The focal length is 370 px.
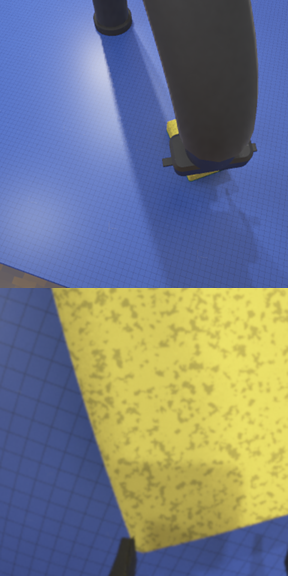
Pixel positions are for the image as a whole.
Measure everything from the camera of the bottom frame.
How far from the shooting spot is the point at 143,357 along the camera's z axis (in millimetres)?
112

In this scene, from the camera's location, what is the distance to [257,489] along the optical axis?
0.424 ft

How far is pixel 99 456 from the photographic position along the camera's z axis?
0.159 m

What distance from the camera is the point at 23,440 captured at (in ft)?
0.509

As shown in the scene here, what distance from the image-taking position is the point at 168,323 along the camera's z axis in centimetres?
10.9

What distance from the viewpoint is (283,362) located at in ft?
0.373

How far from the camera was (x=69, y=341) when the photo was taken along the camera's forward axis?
111 millimetres

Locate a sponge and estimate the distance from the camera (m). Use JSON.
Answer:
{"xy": [190, 371], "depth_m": 0.114}

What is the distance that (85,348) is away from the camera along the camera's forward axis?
111 mm
